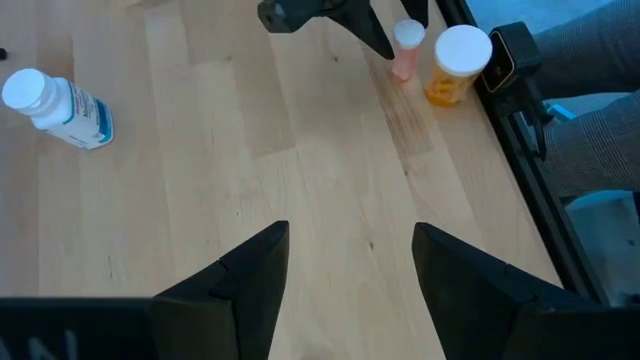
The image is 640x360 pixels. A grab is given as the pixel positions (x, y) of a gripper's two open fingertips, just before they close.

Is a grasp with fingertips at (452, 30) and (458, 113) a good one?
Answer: Yes

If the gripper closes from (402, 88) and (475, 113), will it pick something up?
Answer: No

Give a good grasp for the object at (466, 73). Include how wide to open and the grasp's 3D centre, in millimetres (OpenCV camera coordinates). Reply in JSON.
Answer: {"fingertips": [[418, 57], [489, 84]], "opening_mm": 67, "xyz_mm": [118, -102, 292]}

